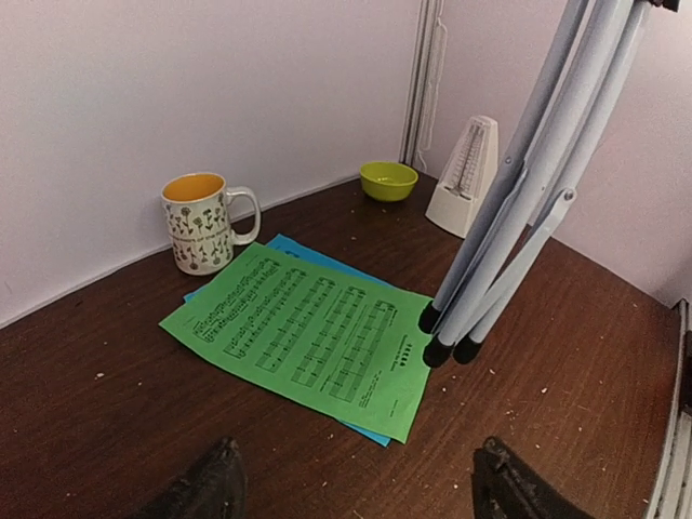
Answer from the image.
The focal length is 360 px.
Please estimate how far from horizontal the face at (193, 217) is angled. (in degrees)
Roughly 88 deg.
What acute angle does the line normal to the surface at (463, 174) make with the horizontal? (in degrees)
Roughly 6 deg.
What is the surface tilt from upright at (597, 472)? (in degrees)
Roughly 90 deg.
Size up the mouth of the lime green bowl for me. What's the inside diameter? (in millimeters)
Roughly 106 mm.
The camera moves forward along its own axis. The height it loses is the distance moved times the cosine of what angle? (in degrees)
Roughly 53 deg.
